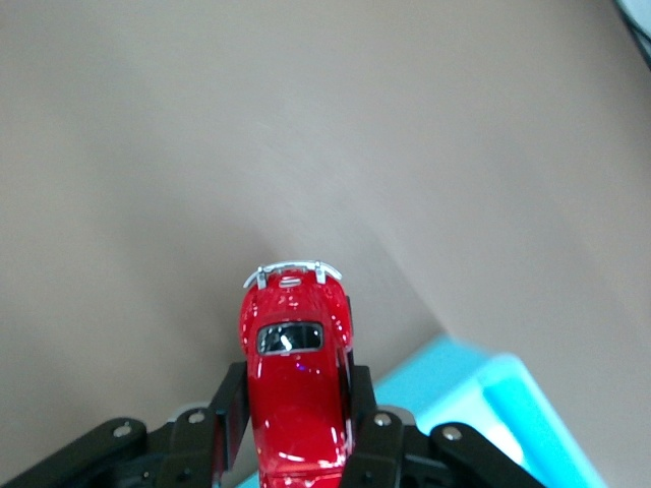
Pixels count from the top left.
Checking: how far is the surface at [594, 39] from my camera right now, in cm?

It's roughly 35.3 cm from the lens.

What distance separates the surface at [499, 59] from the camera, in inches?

It's about 13.6 in away.

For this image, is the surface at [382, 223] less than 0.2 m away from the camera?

No.

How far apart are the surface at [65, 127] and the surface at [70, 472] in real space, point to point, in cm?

Approximately 30.4 cm.

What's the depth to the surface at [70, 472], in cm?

The camera is 9.4 cm from the surface at [70, 472].

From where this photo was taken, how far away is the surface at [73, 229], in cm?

Roughly 31.7 cm.

